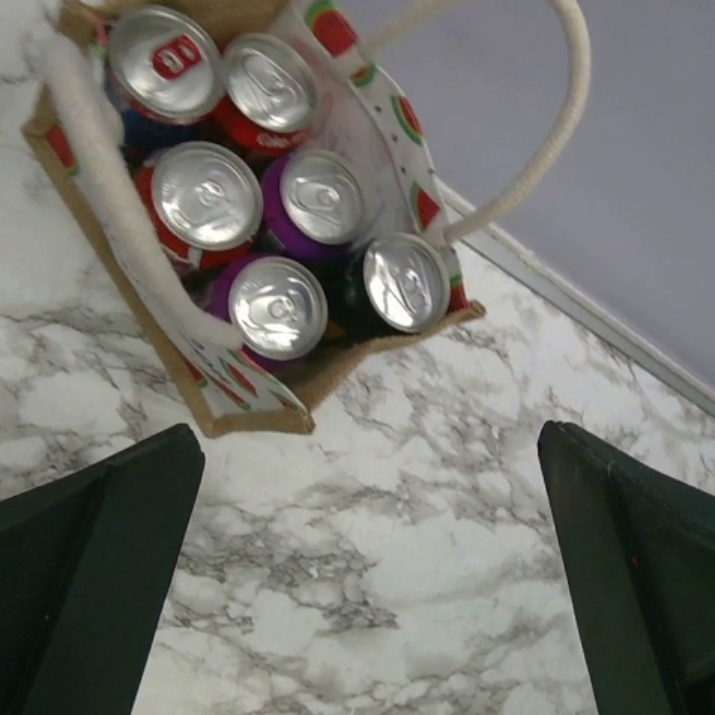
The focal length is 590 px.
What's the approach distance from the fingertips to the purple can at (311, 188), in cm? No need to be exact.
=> 20 cm.
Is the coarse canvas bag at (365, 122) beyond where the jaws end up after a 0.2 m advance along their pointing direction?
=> Yes.
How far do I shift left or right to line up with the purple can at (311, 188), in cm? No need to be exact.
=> 4 cm left.
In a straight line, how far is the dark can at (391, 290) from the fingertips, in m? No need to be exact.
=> 0.17 m.
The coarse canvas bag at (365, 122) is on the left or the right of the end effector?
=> Left.
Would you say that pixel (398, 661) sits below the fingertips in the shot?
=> Yes.
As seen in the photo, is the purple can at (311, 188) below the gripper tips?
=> No.
